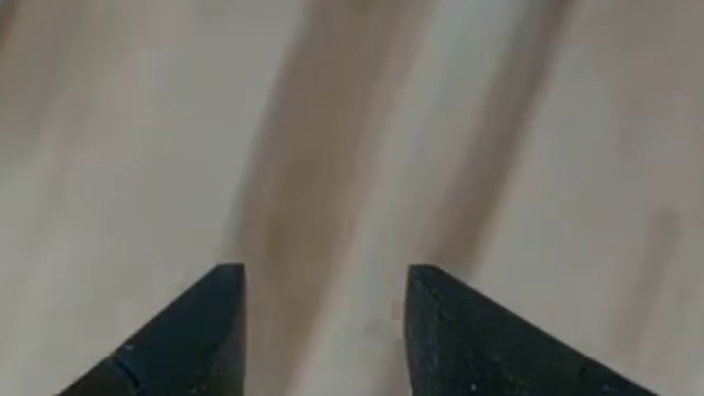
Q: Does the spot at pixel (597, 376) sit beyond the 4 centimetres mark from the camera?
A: yes
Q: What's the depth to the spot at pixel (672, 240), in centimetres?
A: 26.6 centimetres.
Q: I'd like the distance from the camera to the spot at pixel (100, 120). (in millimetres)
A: Its depth is about 269 millimetres.
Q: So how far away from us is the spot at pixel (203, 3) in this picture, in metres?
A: Its depth is about 0.268 metres.
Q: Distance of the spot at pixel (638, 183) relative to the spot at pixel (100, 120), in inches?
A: Somewhere around 7.6 inches.
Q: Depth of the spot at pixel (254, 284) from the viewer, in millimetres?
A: The depth is 269 millimetres.
